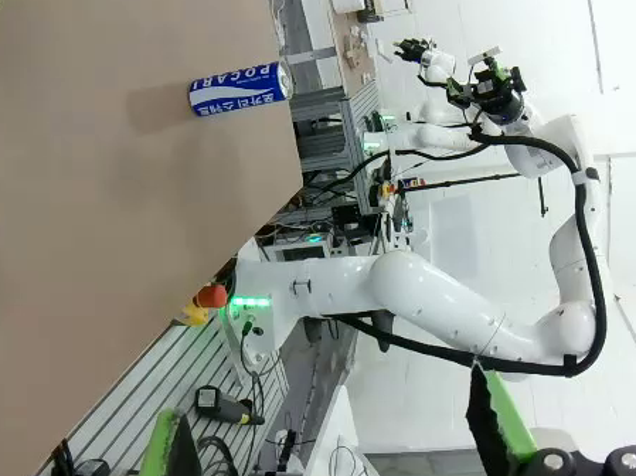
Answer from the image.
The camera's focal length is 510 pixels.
1. Where along the depth axis is pixel [342, 193], counting from the camera? I need it in feet. Reply in plain English.
The camera is separated from pixel [342, 193] by 9.1 ft.
2. What's the range from the camera to pixel [621, 97]? I need it in feet. Reply in plain English.
Pixel [621, 97] lies at roughly 11.6 ft from the camera.
3. How much distance separates the camera from pixel [279, 342]? I need it in feet. Reply in plain English.
The depth of pixel [279, 342] is 3.3 ft.
4. depth from camera for pixel [366, 53]
I need it in feet. Reply in plain English.
The image puts pixel [366, 53] at a depth of 9.4 ft.
5. Can you measure pixel [342, 193] to pixel [279, 342]? I need it in feet. Reply in plain English.
The vector from pixel [342, 193] to pixel [279, 342] has a length of 5.9 ft.
6. Length of the straight line joining pixel [513, 14] and pixel [482, 41]? I need it in feet. Reply in plain English.
Straight-line distance, pixel [513, 14] to pixel [482, 41]: 1.1 ft.
7. Where along the depth axis is pixel [374, 359], counting from the camera? I need it in feet. Reply in plain English.
From where the picture was taken, pixel [374, 359] is about 13.3 ft away.
8. Distance of pixel [482, 41] from the lens? I need it in feet. Reply in plain English.
The z-distance from the camera to pixel [482, 41] is 12.3 ft.
